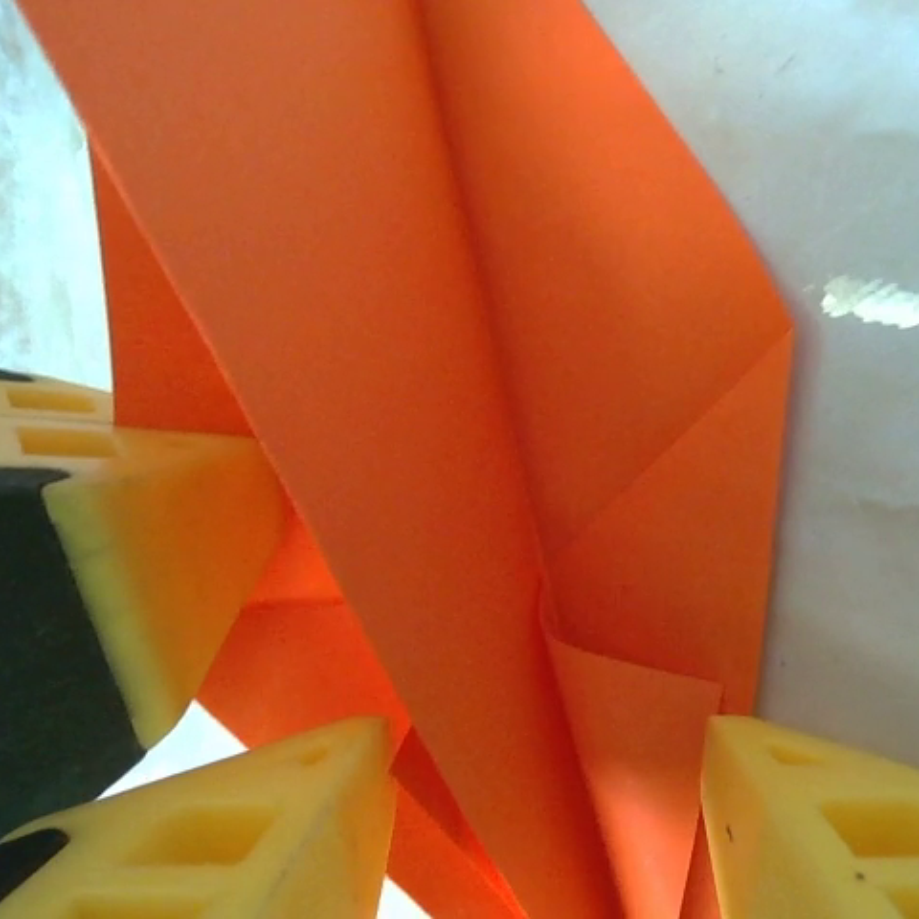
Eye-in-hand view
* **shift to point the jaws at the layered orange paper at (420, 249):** 0.02 m to the left, then 0.05 m up
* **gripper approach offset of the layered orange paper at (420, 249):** 0.04 m
